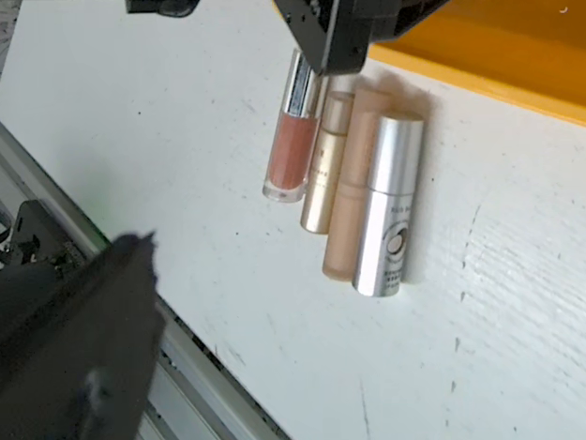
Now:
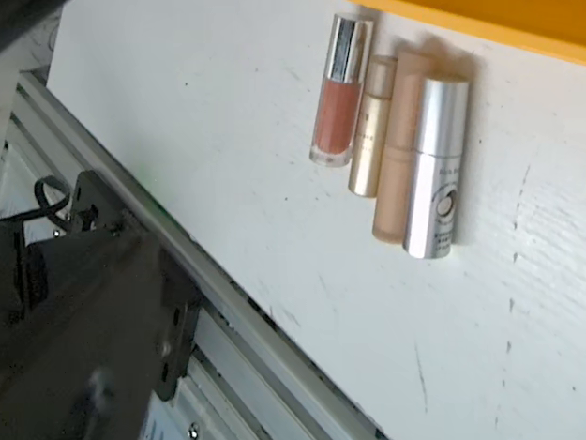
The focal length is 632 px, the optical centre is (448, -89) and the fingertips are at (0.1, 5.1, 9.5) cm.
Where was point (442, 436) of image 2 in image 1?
out of view
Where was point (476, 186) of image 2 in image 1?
[427, 224]
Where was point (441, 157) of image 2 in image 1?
[393, 194]
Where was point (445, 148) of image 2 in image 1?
[398, 186]
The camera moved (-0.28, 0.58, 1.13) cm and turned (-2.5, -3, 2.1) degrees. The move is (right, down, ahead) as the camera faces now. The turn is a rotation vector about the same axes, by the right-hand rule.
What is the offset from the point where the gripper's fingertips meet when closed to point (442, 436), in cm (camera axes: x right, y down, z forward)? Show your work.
Match in image 1: out of view, so can't triangulate
Depth by eye ≈ 28.8 cm
Right of the camera ≈ -0.3 cm
Down from the camera ≈ 22.4 cm
Offset = (right, down, depth) - fingertips = (-0.3, 22.4, 28.8) - (0.1, 5.1, 9.5) = (-0.4, 17.3, 19.3) cm
Is that point where the fingertips would close? no
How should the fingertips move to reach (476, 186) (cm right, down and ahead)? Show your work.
Match in image 1: (427, 224)
Lens distortion: small
Corrected for the turn = (427, 224) rotated by (2.5, 3, -2.1) degrees = (471, 190)
Parallax in x = 471 - 476 = -5 px, too small to triangulate
Depth by eye ≈ 29.5 cm
Right of the camera ≈ 1.3 cm
Down from the camera ≈ 11.9 cm
Offset = (right, down, depth) - fingertips = (1.3, 11.9, 29.5) - (0.1, 5.1, 9.5) = (1.2, 6.8, 20.0) cm
Is that point where the fingertips would close? no
